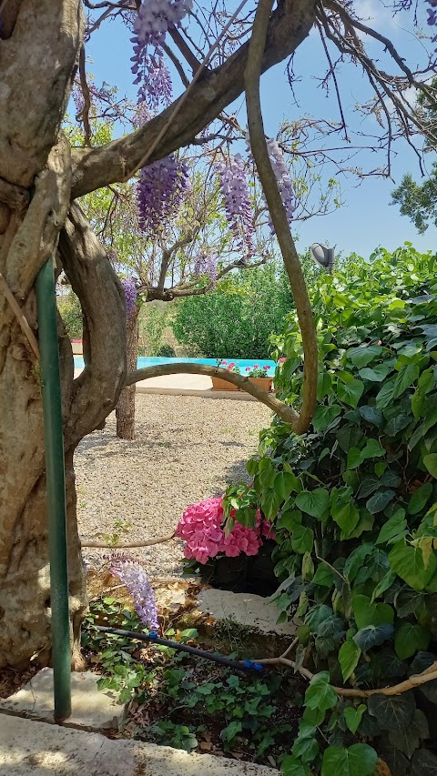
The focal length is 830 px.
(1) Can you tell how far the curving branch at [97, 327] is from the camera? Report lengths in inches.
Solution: 106.8
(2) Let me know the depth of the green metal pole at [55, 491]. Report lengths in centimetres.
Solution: 242.7
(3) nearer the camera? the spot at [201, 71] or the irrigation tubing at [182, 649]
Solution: spot at [201, 71]
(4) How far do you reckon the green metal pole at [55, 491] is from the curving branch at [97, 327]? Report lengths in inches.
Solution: 22.9
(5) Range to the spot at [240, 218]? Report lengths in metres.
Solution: 3.033
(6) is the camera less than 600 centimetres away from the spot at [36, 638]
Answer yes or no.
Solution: yes
